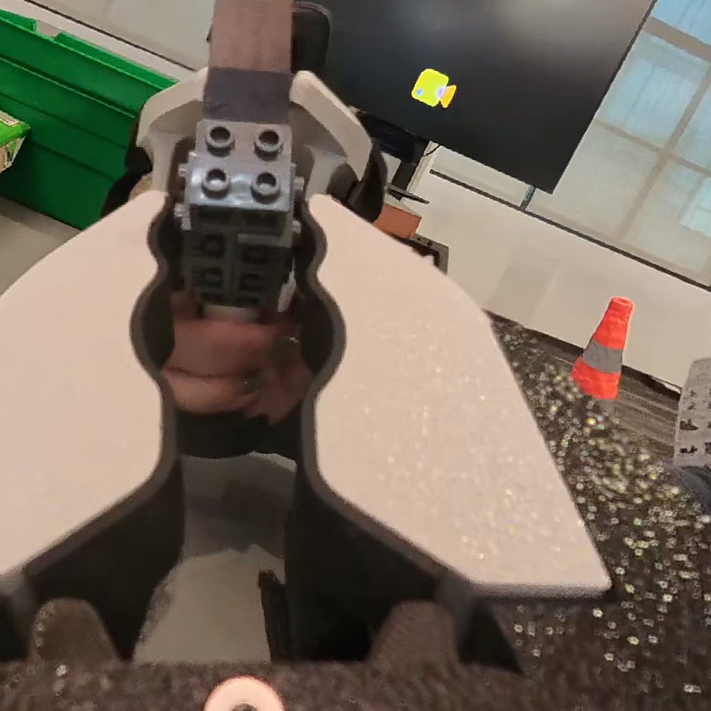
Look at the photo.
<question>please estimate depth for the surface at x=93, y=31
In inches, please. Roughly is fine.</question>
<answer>141</answer>
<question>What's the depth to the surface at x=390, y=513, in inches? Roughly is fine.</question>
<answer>3</answer>
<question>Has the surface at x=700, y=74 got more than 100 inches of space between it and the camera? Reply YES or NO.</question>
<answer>YES.</answer>
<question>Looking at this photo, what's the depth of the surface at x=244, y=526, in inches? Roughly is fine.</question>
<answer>11</answer>
